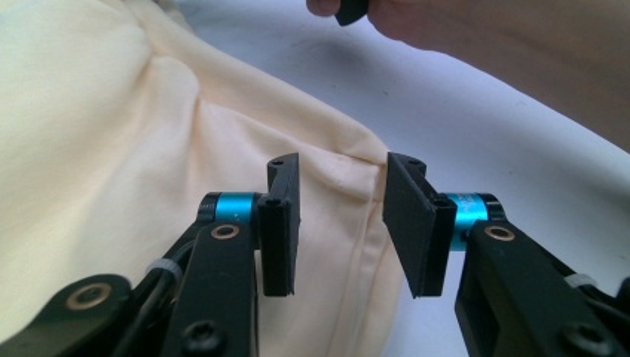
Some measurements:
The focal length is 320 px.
Taking depth into account, the spot at 508,110 and the spot at 92,82 are 24.6 cm apart.
From the viewpoint of this photo, the spot at 92,82 is 15.6 cm away.
Along the camera's viewing axis, the spot at 440,139 is 18.9 cm out.
The spot at 361,308 lies at roughly 12.5 cm from the camera.
The estimated distance from the spot at 440,139 to the spot at 467,67 is 8.4 cm.
Looking through the camera, the spot at 508,110 is about 21.6 cm away.
Along the camera's viewing axis, the spot at 583,51 is 14.5 cm out.
